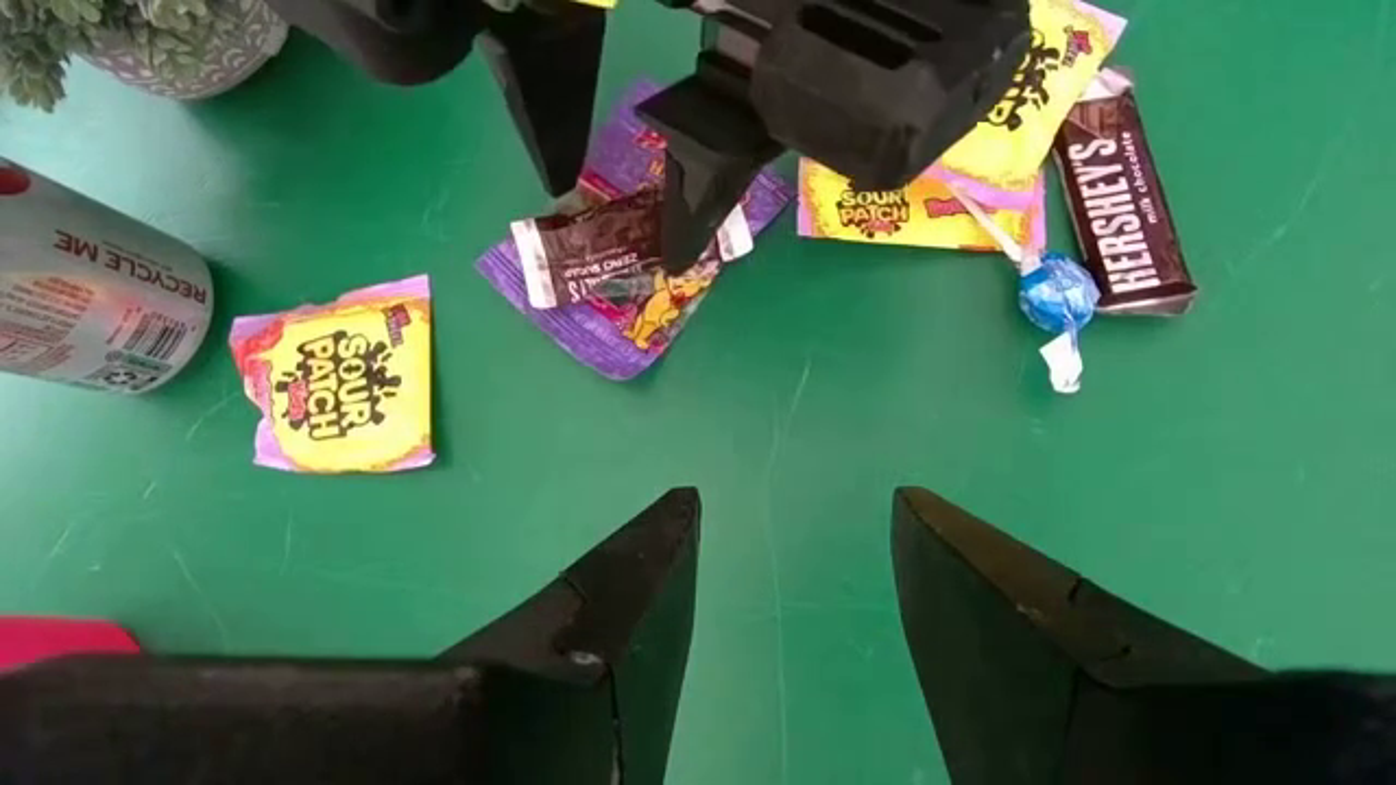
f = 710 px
After a left-right flip of the picture, where would the purple packet at (618, 328) sit relative to the brown bar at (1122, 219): right or left?
A: left B: right
Answer:
B
Sweeping sideways from the photo's centre, which direction gets you to the edge without ever passing the brown bar, right or left?
A: left B: right
Answer:
A
Trimming a strip off just one side edge, which side, left or right, would you crop to cut out the purple packet at (618, 328) but keep the yellow packet at (332, 360)?
A: right B: left
Answer:
A
After turning the picture upside down, would the yellow packet at (332, 360) end up nearer the bottom edge than the brown bar?
A: no B: yes
Answer:
A
